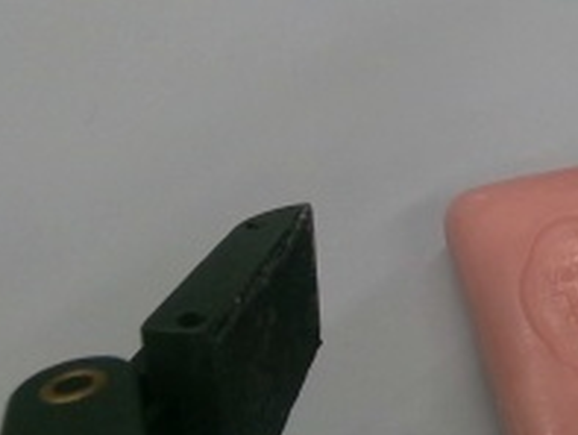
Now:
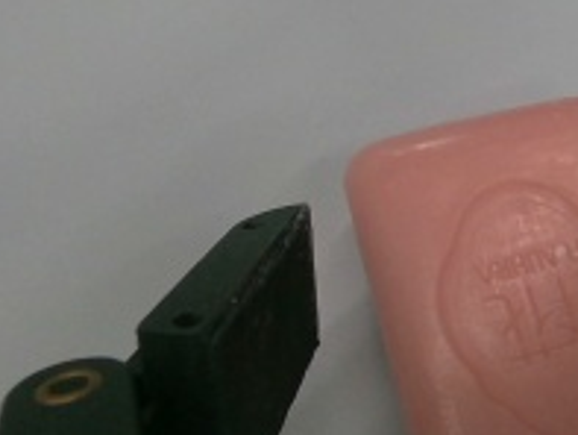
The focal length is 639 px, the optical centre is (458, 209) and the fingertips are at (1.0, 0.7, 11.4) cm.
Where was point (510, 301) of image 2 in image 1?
[570, 297]
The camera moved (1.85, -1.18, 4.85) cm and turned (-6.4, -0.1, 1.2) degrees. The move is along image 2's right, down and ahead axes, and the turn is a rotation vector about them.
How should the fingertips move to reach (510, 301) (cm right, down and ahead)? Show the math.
In image 1: (570, 297)
Lens distortion: small
With the camera's turn undone = (570, 297) rotated by (6.4, 0.1, -1.2) degrees = (571, 223)
Shift in y = 223 - 301 = -78 px
Pixels from centre = 223 - 209 = 14 px
Depth = (focal length * move down - pixels from centre * move ahead) / shift = (639 * (-1.18) - 14 * 4.85) / (-78) = (-754.02 - 67.9) / (-78) = -821.92 / (-78) = 10.5 cm
Right of the camera = (x - centre x) * depth / focal length = (510 - 458) * 10.5 / 639 = 0.9 cm
Down from the camera = (y - centre y) * depth / focal length = (301 - 209) * 10.5 / 639 = 1.5 cm
From the fingertips = (right, down, depth) - fingertips = (0.9, 1.5, 10.5) - (1.0, 0.7, 11.4) = (-0.1, 0.8, -0.9) cm
If I closed now, would that point be between the fingertips? yes
